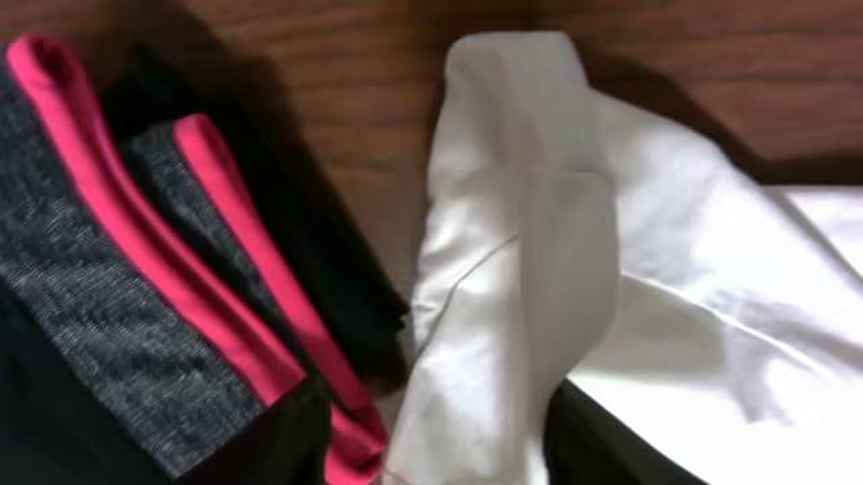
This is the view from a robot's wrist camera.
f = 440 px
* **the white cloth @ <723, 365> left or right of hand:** Right
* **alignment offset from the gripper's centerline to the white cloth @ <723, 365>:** Right 10 cm, down 3 cm
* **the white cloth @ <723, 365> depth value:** 15 cm
